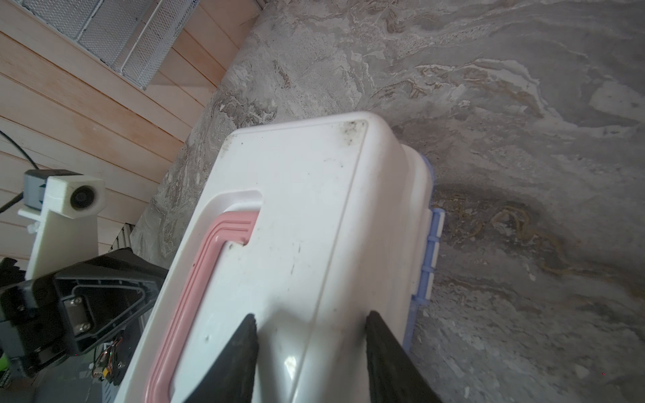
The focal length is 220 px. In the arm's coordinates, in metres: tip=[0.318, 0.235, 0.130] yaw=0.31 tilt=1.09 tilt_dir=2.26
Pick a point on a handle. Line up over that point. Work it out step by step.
Handle: pixel (233, 224)
Going straight down, the gripper lands at: (304, 325)
Gap right in the picture ≈ -0.048 m
Gap up in the picture ≈ 0.052 m
Picture right, in the arm's axes = (cos(yaw), sin(yaw)) = (cos(0.31), sin(0.31)) = (0.952, 0.305)
Picture up, in the arm's axes = (-sin(yaw), cos(yaw)) = (-0.305, 0.952)
Move = gap right × picture right + gap up × picture up = -0.048 × (0.952, 0.305) + 0.052 × (-0.305, 0.952) = (-0.062, 0.035) m
New position = tip + move = (0.318, 0.235) + (-0.062, 0.035) = (0.256, 0.270) m
Length of the move = √((-0.062)² + 0.035²) = 0.071 m
Lined up before the move (within 0.02 m)? 0.071 ≥ 0.02, so no
